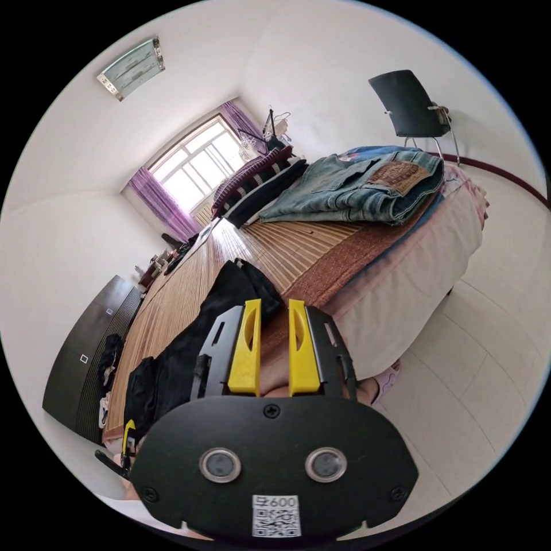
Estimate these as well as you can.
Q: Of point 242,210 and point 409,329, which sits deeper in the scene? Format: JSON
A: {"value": "point 242,210"}
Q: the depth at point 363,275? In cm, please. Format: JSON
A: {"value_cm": 24.1}
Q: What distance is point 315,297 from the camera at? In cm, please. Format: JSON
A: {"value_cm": 24.4}
